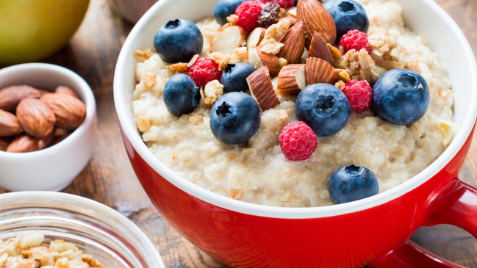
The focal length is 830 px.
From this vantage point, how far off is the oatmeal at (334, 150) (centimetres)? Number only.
26
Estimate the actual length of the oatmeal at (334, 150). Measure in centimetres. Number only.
10
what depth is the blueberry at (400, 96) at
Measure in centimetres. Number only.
25
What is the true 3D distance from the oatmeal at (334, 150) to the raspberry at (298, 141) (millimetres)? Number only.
16
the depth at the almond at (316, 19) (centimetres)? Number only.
27
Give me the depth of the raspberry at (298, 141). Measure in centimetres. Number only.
25
